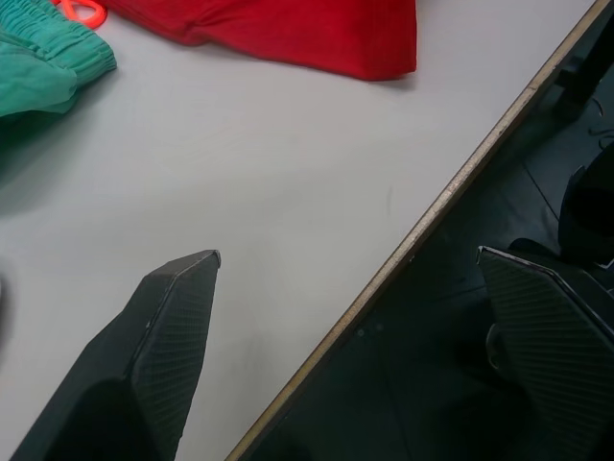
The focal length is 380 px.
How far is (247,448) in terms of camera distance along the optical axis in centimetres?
12.0

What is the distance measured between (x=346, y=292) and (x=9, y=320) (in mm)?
137

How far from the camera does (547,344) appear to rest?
72mm

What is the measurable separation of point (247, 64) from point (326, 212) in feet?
0.330

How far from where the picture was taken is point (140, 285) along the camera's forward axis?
7.3 cm

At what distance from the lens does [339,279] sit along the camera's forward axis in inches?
5.45

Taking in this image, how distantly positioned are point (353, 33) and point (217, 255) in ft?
0.457

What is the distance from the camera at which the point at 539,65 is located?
0.526 feet

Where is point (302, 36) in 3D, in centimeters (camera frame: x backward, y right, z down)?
(-19.2, -0.3, -9.8)

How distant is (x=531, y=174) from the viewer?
907mm

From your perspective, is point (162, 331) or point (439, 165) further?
point (439, 165)

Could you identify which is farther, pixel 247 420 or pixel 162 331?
pixel 247 420

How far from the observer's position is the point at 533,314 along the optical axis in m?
0.077

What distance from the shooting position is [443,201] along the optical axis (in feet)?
0.475

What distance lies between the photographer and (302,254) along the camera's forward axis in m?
0.145

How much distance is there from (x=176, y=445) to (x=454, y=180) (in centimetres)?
12.8

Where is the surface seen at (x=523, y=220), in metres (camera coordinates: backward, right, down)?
(-0.870, 0.502, -0.021)

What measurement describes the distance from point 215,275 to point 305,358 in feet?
0.165

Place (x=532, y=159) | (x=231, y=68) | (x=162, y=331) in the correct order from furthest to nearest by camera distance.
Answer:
(x=532, y=159) > (x=231, y=68) > (x=162, y=331)

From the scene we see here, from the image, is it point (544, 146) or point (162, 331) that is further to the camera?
point (544, 146)

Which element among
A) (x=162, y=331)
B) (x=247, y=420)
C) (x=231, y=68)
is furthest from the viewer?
(x=231, y=68)

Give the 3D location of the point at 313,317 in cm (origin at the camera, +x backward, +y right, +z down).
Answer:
(-13.4, 0.2, 3.1)

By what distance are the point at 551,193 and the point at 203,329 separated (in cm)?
99.8
